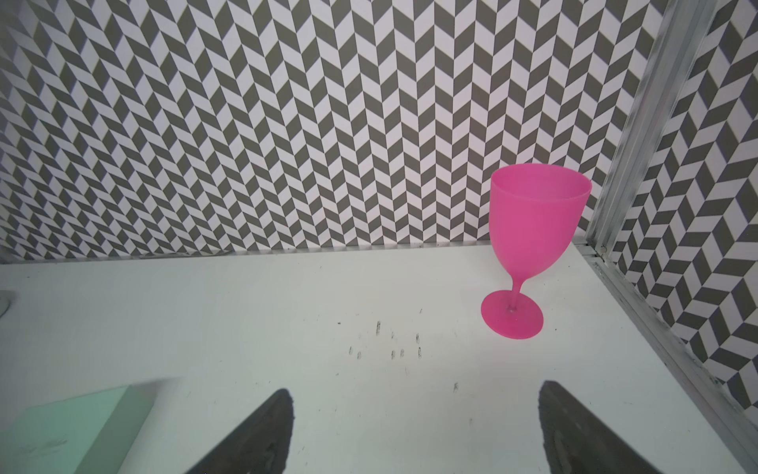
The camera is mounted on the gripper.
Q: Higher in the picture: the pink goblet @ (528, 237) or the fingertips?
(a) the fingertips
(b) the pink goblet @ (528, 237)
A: (b)
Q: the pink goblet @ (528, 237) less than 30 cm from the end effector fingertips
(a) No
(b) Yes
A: (b)
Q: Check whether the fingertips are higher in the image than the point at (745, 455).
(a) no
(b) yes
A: (b)
